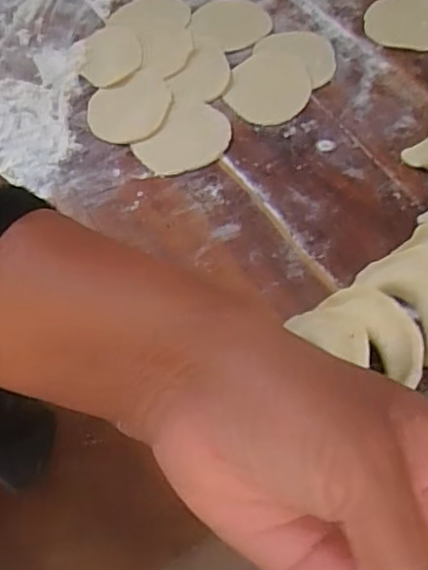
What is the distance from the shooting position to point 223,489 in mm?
191

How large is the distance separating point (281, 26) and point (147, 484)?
0.405 meters

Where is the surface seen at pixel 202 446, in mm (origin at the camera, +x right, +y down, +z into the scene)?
(-4, 50, 190)

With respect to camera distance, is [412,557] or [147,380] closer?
[412,557]

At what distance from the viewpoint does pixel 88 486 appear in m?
0.346

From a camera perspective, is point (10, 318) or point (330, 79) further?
point (330, 79)

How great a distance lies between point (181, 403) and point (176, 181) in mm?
276

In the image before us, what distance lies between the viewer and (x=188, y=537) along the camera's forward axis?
334 millimetres

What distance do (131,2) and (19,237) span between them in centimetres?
41.8

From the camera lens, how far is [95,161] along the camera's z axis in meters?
0.459

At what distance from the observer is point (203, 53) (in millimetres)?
506

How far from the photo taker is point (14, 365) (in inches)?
8.67

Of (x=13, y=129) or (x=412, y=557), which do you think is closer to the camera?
(x=412, y=557)

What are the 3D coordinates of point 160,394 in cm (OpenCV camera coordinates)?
(-1.7, 3.5, 19.8)

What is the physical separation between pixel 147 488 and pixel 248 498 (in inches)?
6.67

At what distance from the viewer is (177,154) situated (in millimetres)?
452

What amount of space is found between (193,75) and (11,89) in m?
0.157

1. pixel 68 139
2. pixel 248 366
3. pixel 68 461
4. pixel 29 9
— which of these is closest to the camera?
pixel 248 366

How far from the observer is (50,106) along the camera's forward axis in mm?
486

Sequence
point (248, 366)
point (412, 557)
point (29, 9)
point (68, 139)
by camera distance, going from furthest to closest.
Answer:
point (29, 9)
point (68, 139)
point (248, 366)
point (412, 557)

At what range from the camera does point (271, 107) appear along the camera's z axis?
1.537 ft

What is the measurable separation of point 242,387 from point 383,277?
0.752 feet

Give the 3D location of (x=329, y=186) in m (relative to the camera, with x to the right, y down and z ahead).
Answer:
(0.084, -0.072, 0.433)
